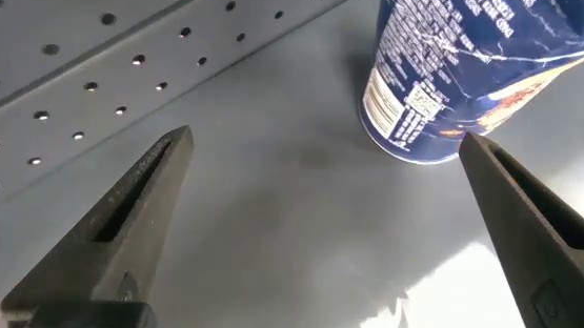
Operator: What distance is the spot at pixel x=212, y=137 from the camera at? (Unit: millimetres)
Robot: ~185 millimetres.
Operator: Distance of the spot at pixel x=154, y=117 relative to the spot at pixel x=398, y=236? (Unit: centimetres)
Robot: ~14.3 centimetres.
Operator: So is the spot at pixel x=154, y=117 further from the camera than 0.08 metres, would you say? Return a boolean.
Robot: True
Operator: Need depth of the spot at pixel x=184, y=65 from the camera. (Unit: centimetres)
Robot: ~17.6 centimetres.
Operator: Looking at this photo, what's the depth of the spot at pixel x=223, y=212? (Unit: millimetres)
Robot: ~173 millimetres.
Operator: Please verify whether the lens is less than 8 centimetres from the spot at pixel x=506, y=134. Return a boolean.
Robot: False
